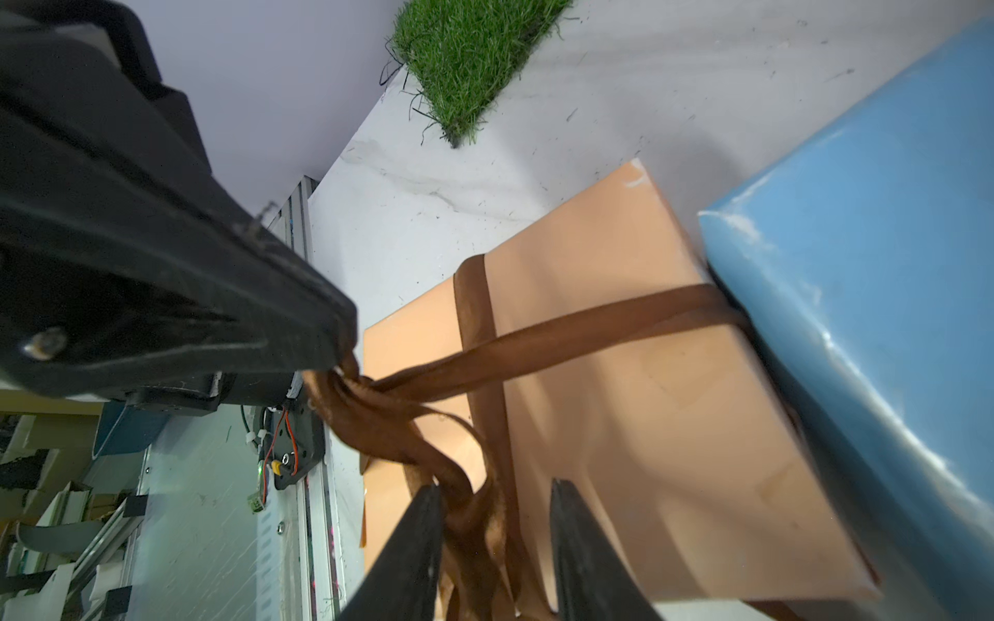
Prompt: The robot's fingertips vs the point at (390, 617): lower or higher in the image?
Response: The robot's fingertips are higher in the image.

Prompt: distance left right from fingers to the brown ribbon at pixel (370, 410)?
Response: It's 1.2 inches left.

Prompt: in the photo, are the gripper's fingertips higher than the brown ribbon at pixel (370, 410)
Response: No.

